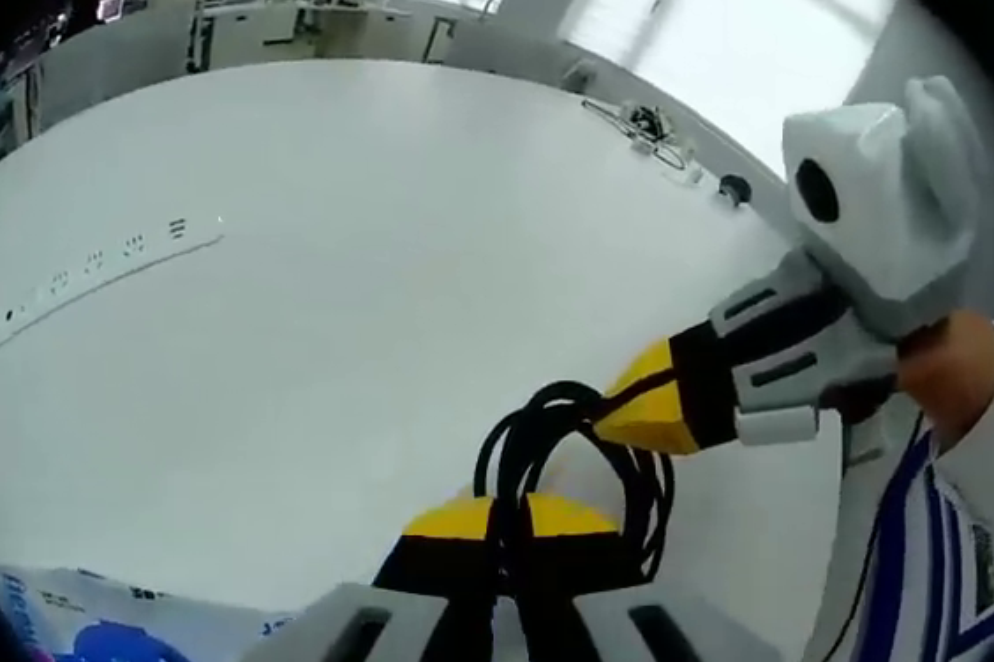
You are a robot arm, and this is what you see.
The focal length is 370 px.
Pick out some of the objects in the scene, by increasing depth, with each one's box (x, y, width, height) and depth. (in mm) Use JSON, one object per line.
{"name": "small black object", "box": [719, 174, 34, 32], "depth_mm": 1042}
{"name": "small black object", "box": [627, 106, 41, 37], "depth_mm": 1222}

